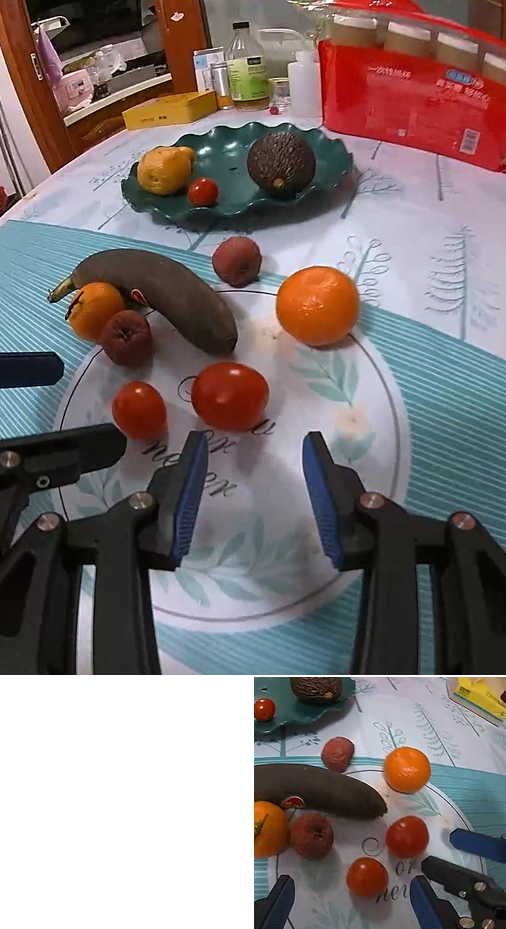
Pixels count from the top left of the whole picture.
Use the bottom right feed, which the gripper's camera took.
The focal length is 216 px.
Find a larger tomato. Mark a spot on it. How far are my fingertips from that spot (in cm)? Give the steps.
Where the fingertips would meet: at (349, 881), depth: about 13.1 cm
Larger tomato: at (407, 836), depth: about 15.3 cm
Ahead = object depth - fingertip depth = 15.3 - 13.1 = 2.2 cm
Right of the fingertips: about 4.2 cm
Down from the fingertips: about -2.6 cm
Straight-line distance = sqrt(ahead^2 + right^2 + down^2) = sqrt(2.2^2 + 4.2^2 + (-2.6)^2) = 5.4 cm
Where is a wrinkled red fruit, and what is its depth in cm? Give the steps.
Pixel: (311, 836)
Edge pixels: (310, 811), (313, 860)
Apparent size = sqrt((313 - 310)^2 + (860 - 811)^2) = 49 px
Real size: about 3.3 cm
Distance = focal length * real size / apparent size = 216 * 3.3 / 49 = 14.5 cm
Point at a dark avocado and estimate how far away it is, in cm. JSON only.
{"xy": [315, 680], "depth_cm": 19.6}
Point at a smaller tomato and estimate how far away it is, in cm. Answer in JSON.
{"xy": [367, 876], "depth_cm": 13.6}
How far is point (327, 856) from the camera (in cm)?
16.0
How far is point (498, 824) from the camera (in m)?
0.218
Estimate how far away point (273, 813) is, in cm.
13.4
